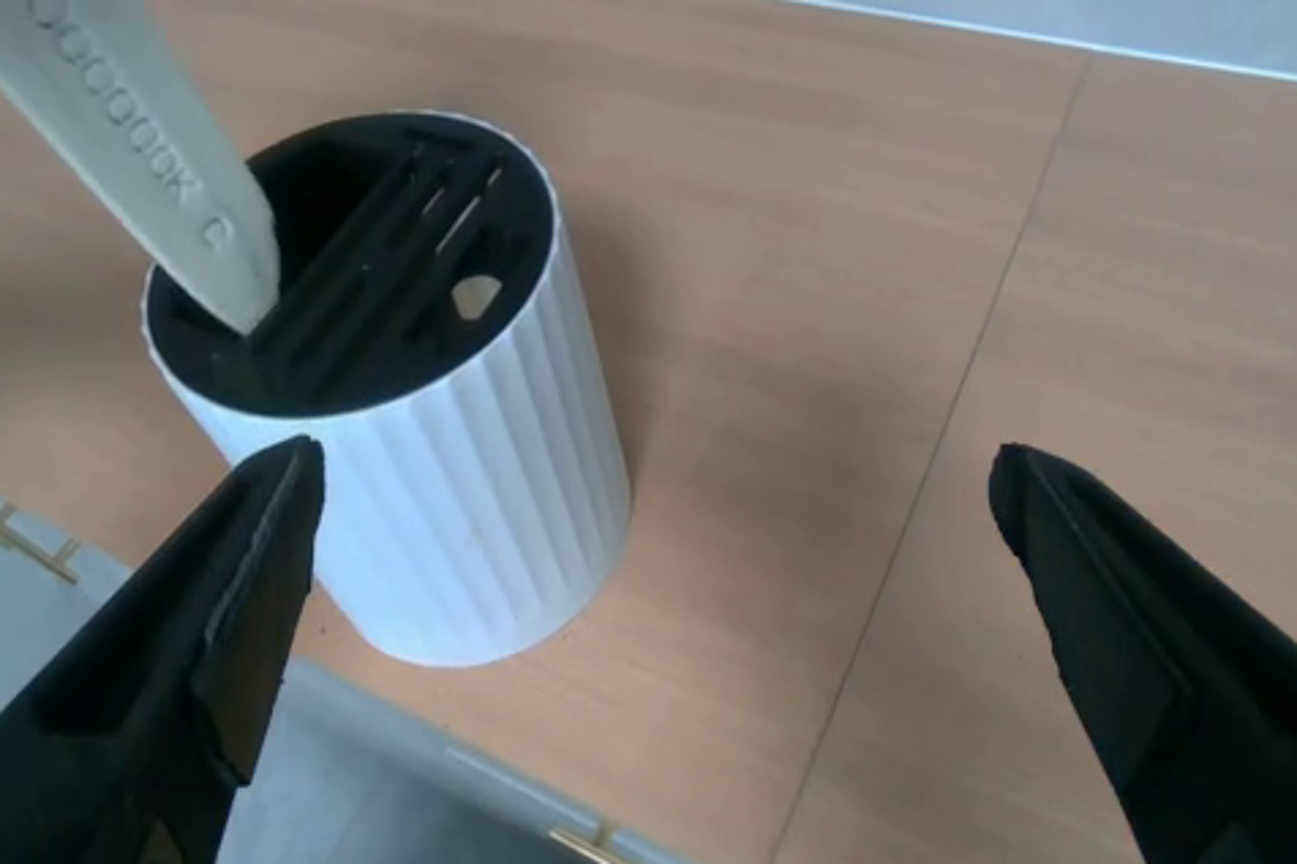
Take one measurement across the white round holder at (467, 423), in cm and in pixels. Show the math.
Physical size ≈ 23.1 cm
Edges: (261, 153), (596, 593)
Apparent size = √((596 − 261)² + (593 − 153)²) = 553 px
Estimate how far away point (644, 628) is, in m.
0.440
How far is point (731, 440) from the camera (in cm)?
49.2
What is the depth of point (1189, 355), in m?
0.480
